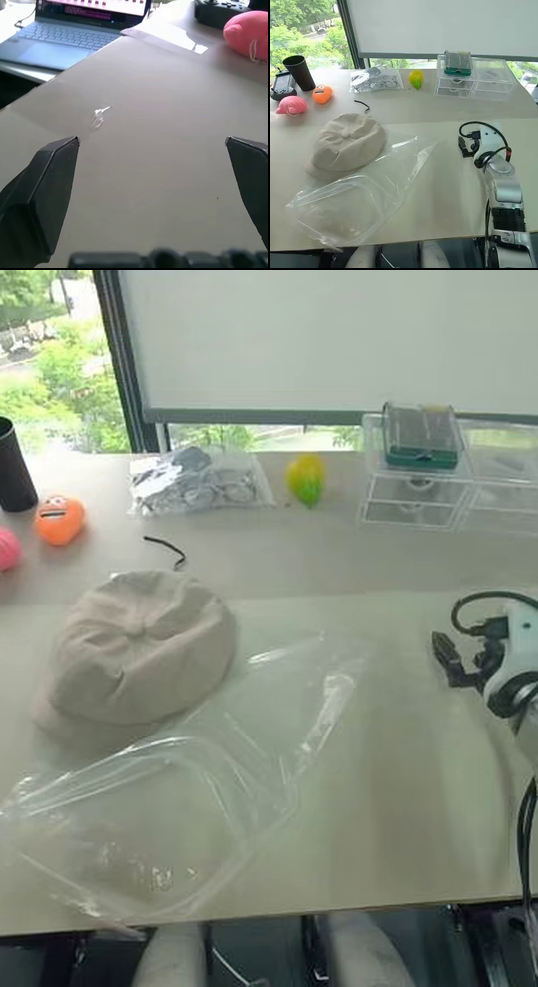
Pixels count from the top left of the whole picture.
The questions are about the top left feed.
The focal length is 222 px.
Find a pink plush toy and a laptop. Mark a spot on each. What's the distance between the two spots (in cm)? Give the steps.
Pink plush toy: pixel (261, 33), depth: about 28.1 cm
Laptop: pixel (76, 32), depth: about 50.8 cm
Difference in the image plane: about 31.6 cm
Depth difference = 50.8 - 28.1 = 22.7 cm
Distance = sqrt(difference in the image plane^2 + depth difference^2) = sqrt(31.6^2 + 22.7^2) = 38.9 cm
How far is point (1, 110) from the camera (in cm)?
18.3
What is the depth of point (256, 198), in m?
0.077
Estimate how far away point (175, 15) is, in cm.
41.2
